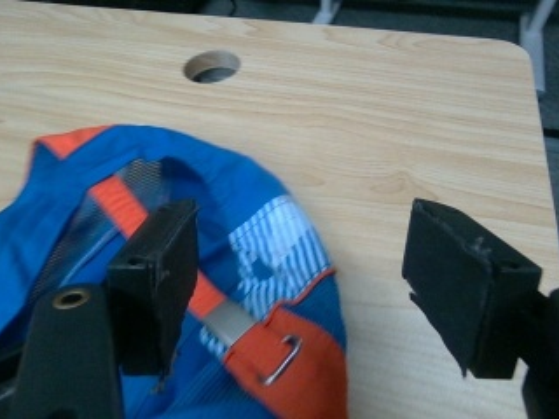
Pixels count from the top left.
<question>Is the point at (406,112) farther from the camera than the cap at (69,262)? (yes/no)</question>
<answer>Yes</answer>
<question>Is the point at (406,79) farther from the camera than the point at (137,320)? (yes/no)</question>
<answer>Yes</answer>
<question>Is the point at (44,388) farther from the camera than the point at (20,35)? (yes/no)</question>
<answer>No</answer>
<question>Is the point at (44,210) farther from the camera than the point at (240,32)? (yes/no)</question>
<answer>No</answer>
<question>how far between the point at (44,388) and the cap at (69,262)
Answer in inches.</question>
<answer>6.4 in</answer>
